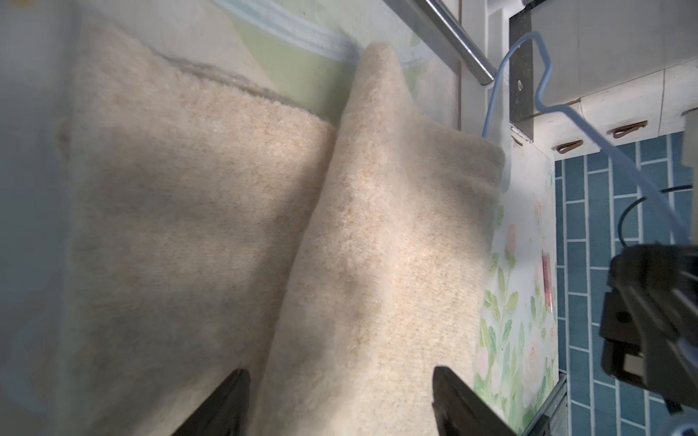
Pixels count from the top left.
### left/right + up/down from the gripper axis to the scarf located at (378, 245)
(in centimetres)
1.9 right and 2.5 up

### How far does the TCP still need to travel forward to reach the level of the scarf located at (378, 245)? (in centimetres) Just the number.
4.9

